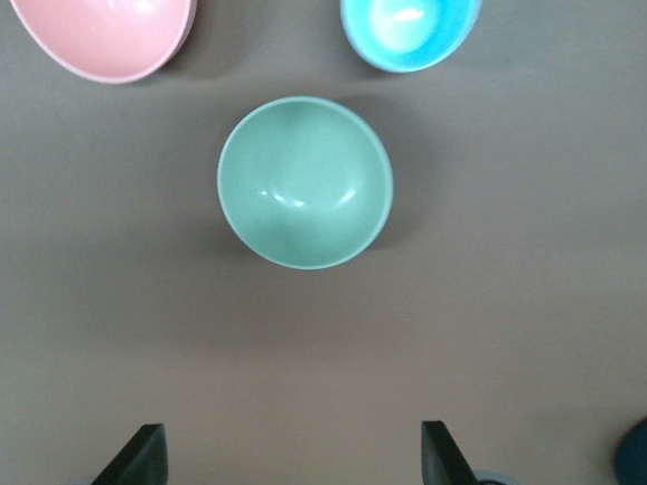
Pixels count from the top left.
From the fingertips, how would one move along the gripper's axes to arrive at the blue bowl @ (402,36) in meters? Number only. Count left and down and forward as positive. -0.07, -0.21, 0.18
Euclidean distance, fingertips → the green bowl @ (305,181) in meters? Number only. 0.25
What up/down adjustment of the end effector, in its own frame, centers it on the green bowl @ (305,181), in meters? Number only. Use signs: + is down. -0.11
